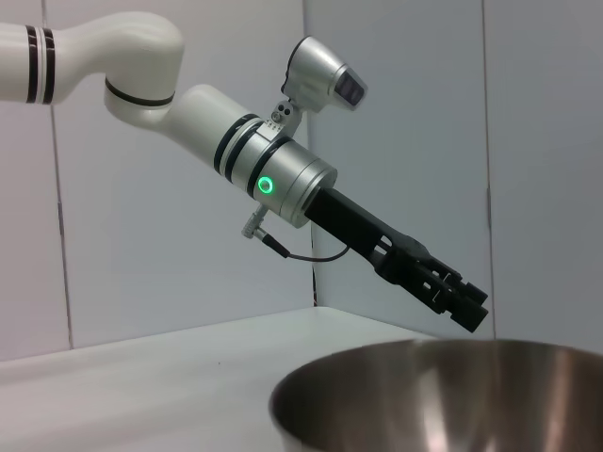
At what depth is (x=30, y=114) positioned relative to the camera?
30.83 inches

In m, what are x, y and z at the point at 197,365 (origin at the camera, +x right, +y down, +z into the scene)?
(-0.137, 0.172, 0.711)

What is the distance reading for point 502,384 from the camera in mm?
396

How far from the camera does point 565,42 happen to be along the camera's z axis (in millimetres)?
581

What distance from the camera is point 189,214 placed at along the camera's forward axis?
0.91 metres

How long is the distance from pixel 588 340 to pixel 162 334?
59.2 centimetres

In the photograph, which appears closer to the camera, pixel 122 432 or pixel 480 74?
pixel 122 432

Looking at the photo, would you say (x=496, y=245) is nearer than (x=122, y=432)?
No

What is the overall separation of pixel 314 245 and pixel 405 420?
2.123ft

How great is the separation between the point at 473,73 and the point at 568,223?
8.44 inches

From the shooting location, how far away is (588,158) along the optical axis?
57.0cm

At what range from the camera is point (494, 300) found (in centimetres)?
68.9

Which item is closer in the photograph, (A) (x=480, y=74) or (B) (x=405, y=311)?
(A) (x=480, y=74)

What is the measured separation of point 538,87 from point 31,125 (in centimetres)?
64.5

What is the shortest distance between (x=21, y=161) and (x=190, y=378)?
1.256ft

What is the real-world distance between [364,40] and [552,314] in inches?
18.97

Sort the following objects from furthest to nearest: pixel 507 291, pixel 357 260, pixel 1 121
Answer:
pixel 357 260 → pixel 1 121 → pixel 507 291

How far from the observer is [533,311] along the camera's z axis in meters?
0.64

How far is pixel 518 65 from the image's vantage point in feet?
2.07

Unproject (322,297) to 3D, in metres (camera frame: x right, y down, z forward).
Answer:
(0.027, 0.126, 1.024)

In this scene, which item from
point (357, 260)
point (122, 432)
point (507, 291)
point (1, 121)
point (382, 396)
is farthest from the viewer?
point (357, 260)

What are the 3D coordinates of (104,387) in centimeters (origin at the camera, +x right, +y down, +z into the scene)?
(-22.9, 18.0, 64.6)

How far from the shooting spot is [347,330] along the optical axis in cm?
86.1
